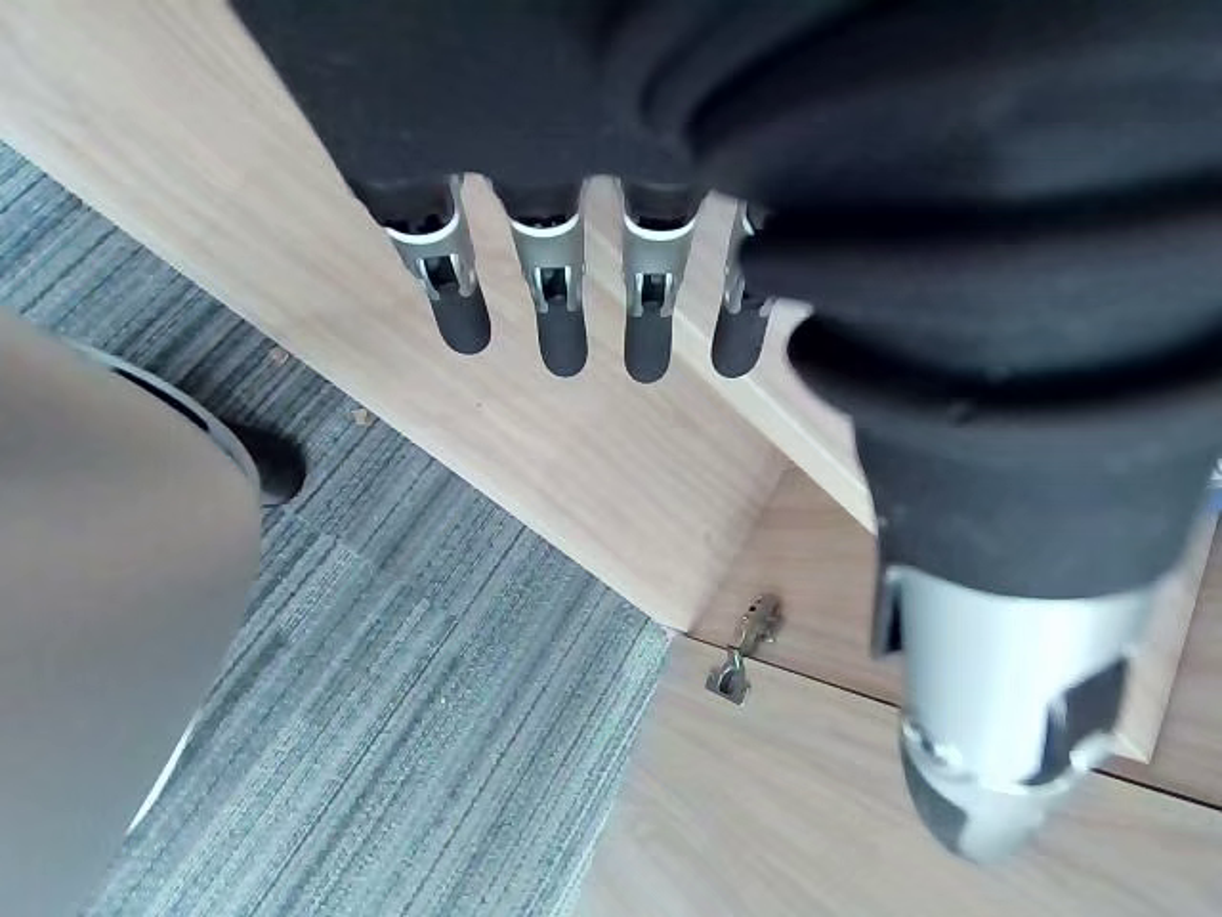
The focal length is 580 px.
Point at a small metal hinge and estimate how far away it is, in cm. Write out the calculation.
Pixel: (728, 682)
Opposite edges: (721, 696), (772, 596)
Size in the image = √((772 − 721)² + (696 − 596)²) = 112 px
Physical size ≈ 10.4 cm
Distance from the camera = focal length × physical size / size in the image = 580 × 10.4 / 112 = 53.9 cm
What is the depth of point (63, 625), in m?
0.155
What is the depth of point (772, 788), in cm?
44.1
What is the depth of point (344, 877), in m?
0.535
